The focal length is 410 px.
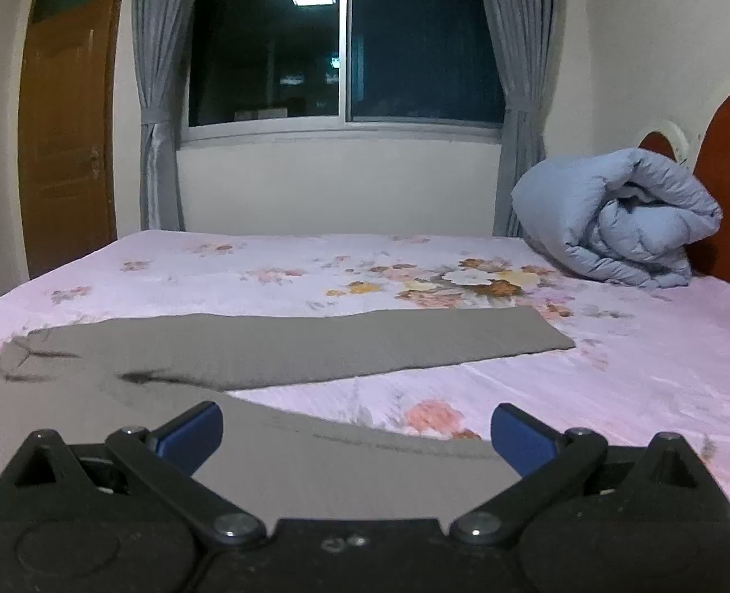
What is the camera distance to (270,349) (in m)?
0.51

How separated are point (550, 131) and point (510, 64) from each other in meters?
0.37

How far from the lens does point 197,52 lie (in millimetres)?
1681

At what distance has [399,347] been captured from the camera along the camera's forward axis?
0.53 meters

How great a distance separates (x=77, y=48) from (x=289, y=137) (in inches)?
55.06

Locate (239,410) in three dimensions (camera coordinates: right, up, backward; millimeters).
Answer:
(-126, -113, -387)

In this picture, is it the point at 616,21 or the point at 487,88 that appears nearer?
the point at 616,21

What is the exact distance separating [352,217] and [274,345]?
1.37 metres

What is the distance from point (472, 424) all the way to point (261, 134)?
1754 mm

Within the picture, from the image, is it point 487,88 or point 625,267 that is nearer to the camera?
point 625,267

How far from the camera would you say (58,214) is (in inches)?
70.73

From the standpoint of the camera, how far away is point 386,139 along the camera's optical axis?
174.6 centimetres

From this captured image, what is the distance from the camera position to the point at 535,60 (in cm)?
149.7

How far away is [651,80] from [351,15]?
1343 mm

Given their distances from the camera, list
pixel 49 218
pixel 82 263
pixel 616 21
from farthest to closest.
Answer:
pixel 49 218
pixel 616 21
pixel 82 263

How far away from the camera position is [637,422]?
354 mm

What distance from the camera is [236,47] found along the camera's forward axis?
167.9cm

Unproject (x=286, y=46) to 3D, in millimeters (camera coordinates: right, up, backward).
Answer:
(-370, 1197, -1680)

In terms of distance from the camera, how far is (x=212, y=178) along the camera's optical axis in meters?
1.79

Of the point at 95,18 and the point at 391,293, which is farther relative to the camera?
the point at 95,18

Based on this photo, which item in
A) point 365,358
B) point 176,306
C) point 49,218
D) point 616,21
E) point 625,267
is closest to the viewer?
point 365,358

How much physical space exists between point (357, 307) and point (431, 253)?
0.48 meters

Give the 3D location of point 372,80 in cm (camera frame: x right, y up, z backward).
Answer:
(3.6, 100.6, -172.1)
